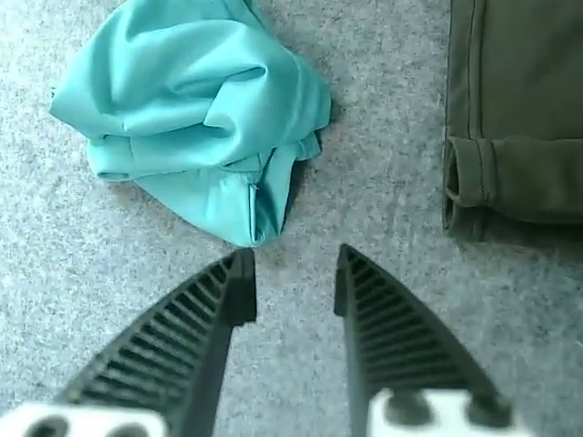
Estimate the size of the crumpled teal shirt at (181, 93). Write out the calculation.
Actual span ≈ 15.6 cm
Endpoints: (114, 10), (284, 220)
Apparent span = sqrt((284 - 114)^2 + (220 - 10)^2) = 270 px
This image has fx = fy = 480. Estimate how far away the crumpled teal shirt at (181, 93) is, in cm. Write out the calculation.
Distance from the camera = focal length * actual span / apparent span = 480 * 15.6 / 270 = 27.7 cm
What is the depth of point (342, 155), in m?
0.301
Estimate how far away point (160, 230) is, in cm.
32.7
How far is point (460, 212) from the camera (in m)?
0.269
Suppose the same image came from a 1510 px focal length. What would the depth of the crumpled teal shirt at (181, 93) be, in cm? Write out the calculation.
Distance from the camera = focal length * actual span / apparent span = 1510 * 15.6 / 270 = 87.2 cm
